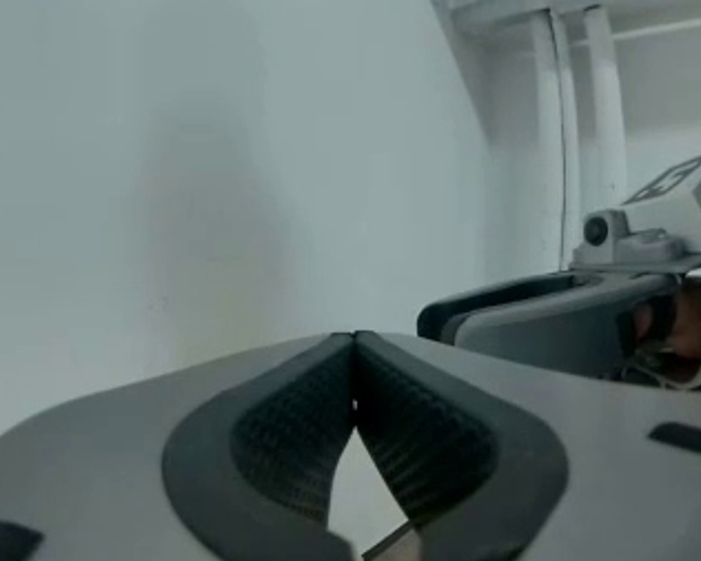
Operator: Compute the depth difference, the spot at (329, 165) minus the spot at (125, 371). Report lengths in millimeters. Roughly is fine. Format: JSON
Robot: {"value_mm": 222}
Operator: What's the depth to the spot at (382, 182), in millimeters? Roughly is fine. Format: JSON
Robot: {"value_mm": 834}
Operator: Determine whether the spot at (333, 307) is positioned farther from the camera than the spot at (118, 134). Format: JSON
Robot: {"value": true}
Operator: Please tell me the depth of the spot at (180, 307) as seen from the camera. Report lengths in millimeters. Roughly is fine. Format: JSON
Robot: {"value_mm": 526}
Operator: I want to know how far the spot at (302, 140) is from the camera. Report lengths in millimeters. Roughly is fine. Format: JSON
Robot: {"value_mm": 635}
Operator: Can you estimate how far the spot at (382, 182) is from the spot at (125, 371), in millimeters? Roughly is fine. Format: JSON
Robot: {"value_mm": 685}
